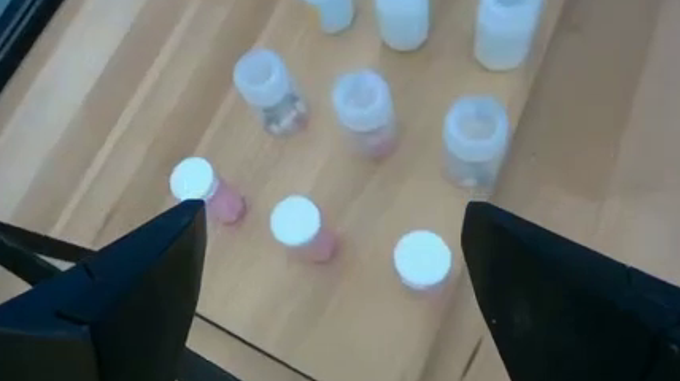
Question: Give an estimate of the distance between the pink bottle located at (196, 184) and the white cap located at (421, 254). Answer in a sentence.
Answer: Between the pink bottle located at (196, 184) and the white cap located at (421, 254), the distance is 128 millimetres.

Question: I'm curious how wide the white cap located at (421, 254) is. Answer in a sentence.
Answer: The white cap located at (421, 254) has a width of 26 millimetres.

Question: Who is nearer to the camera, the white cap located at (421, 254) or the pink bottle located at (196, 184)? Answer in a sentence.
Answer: Weighing the white cap located at (421, 254) against the pink bottle located at (196, 184) for camera distance, the nearer is the white cap.

